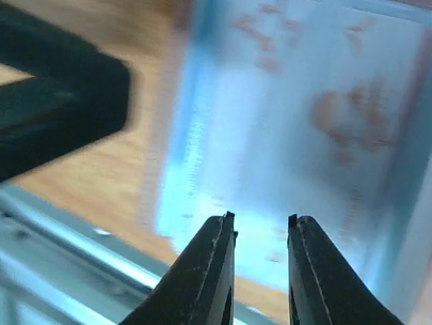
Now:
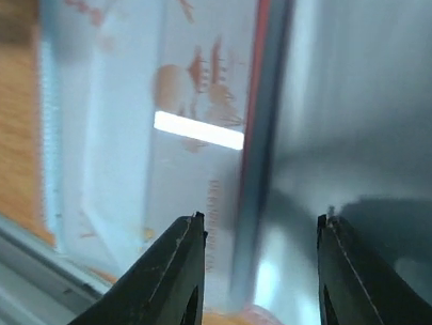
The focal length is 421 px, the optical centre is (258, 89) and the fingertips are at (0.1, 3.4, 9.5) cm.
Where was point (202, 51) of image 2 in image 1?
[364, 82]
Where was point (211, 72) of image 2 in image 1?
[370, 99]
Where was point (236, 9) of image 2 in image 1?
[403, 51]
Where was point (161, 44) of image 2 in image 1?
[326, 71]
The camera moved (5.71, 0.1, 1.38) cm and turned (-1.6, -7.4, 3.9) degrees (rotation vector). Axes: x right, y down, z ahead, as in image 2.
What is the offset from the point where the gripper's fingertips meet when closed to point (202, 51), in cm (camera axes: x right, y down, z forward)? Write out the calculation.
Same point in image 1: (364, 82)
Lens distortion: small
Without the rotation = (364, 82) rotated by (1.6, 7.4, -3.9) degrees = (423, 60)
Parallax in x = 423 - 202 = 221 px
Pixels from centre = 423 - 258 = 165 px
Depth = (focal length * move right - pixels from centre * move ahead) / parallax = (421 * 5.71 - 165 * 1.38) / 221 = (2403.91 - 227.7) / 221 = 2176.21 / 221 = 9.8 cm
Right of the camera = (x - centre x) * depth / focal length = (202 - 258) * 9.8 / 421 = -1.3 cm
Down from the camera = (y - centre y) * depth / focal length = (51 - 89) * 9.8 / 421 = -0.9 cm
Offset = (right, down, depth) - fingertips = (-1.3, -0.9, 9.8) - (0.1, 3.4, 9.5) = (-1.4, -4.3, 0.3) cm
Would closing now pinch that exact spot? no
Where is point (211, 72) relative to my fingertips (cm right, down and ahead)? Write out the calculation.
Same point in image 1: (370, 99)
Lens distortion: small
Without the rotation = (370, 99) rotated by (1.6, 7.4, -3.9) degrees = (431, 78)
Parallax in x = 431 - 211 = 220 px
Pixels from centre = 431 - 258 = 173 px
Depth = (focal length * move right - pixels from centre * move ahead) / parallax = (421 * 5.71 - 173 * 1.38) / 220 = (2403.91 - 238.74) / 220 = 2165.17 / 220 = 9.8 cm
Right of the camera = (x - centre x) * depth / focal length = (211 - 258) * 9.8 / 421 = -1.1 cm
Down from the camera = (y - centre y) * depth / focal length = (72 - 89) * 9.8 / 421 = -0.4 cm
Offset = (right, down, depth) - fingertips = (-1.1, -0.4, 9.8) - (0.1, 3.4, 9.5) = (-1.2, -3.8, 0.3) cm
Would closing now pinch that exact spot? no
